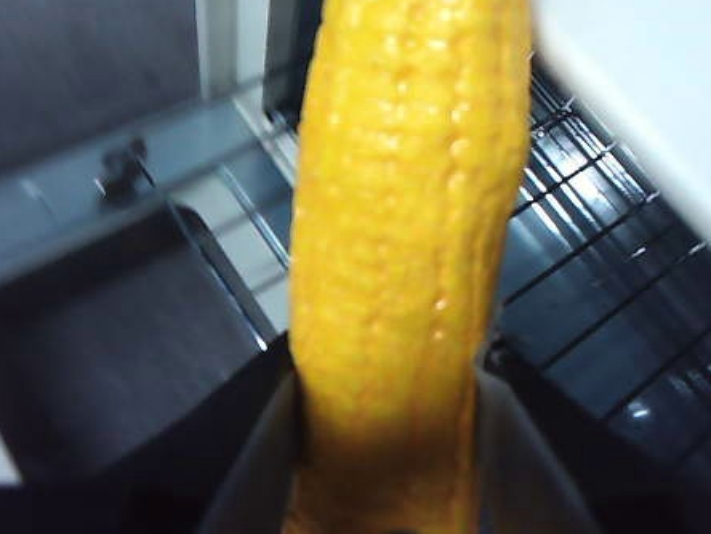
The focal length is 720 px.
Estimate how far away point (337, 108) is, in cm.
10.1
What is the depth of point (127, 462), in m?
0.09
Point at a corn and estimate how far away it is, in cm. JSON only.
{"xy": [410, 180], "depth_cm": 9.9}
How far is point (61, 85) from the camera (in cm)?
32.2
